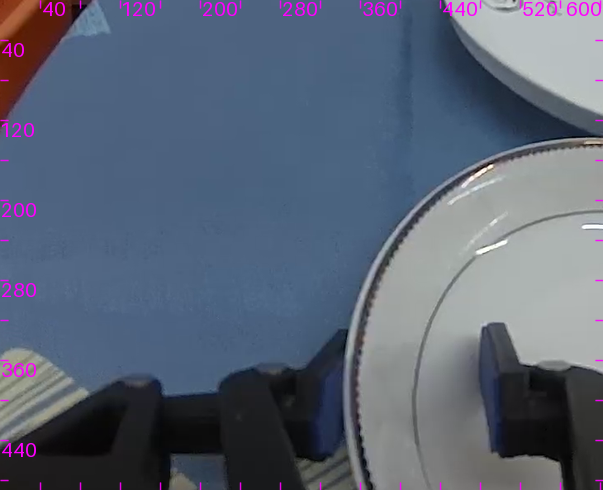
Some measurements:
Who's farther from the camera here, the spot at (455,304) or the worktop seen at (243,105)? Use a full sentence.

Of the pair the spot at (455,304) and the worktop seen at (243,105), the one farther out is the worktop seen at (243,105).

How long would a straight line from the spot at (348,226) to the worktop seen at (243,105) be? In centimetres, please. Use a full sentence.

The spot at (348,226) and the worktop seen at (243,105) sit about 7.5 centimetres from each other.

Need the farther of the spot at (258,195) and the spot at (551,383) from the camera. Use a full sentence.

Of the two, the spot at (258,195) and the spot at (551,383), the farther is the spot at (258,195).

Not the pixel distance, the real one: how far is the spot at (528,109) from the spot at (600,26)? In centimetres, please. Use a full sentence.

The vector from the spot at (528,109) to the spot at (600,26) has a length of 8.9 centimetres.

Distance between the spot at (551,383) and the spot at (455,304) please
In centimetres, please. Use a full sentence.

The spot at (551,383) and the spot at (455,304) are 6.7 centimetres apart.

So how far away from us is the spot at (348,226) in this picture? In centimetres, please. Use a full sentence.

The camera sees the spot at (348,226) at a depth of 20.6 centimetres.

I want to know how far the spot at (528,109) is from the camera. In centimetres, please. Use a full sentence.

The spot at (528,109) has a depth from the camera of 24.1 centimetres.

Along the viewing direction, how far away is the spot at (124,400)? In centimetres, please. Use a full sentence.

The photo places the spot at (124,400) at a depth of 9.6 centimetres.

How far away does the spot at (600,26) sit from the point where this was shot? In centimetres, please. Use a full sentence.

The depth of the spot at (600,26) is 27.8 centimetres.

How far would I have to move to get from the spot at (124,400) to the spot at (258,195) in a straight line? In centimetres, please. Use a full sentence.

Between the spot at (124,400) and the spot at (258,195), the distance is 12.7 centimetres.

